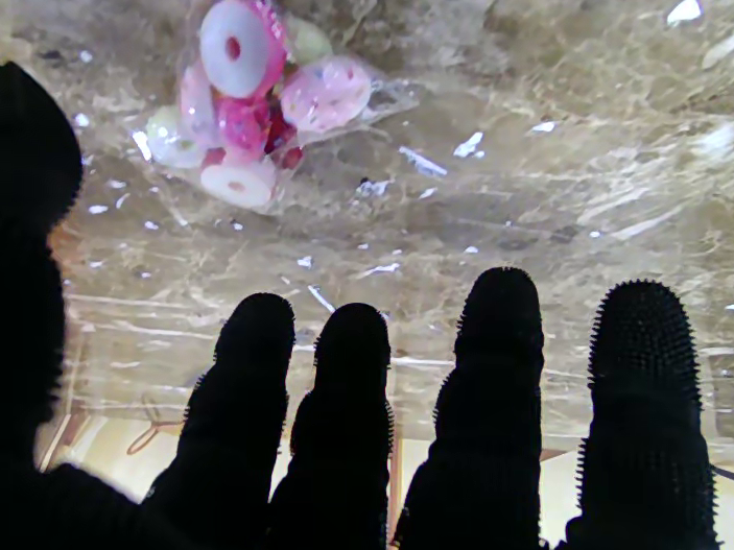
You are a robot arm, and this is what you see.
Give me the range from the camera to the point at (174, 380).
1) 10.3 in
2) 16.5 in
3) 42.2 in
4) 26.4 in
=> 2
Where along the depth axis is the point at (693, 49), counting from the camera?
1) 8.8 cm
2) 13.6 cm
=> 2
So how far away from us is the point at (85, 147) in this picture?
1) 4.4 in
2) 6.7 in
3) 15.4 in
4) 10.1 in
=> 2
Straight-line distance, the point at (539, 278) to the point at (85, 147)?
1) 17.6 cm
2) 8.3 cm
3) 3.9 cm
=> 1
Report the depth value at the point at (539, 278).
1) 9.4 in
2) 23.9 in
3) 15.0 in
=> 1
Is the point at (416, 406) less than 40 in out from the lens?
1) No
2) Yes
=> 2
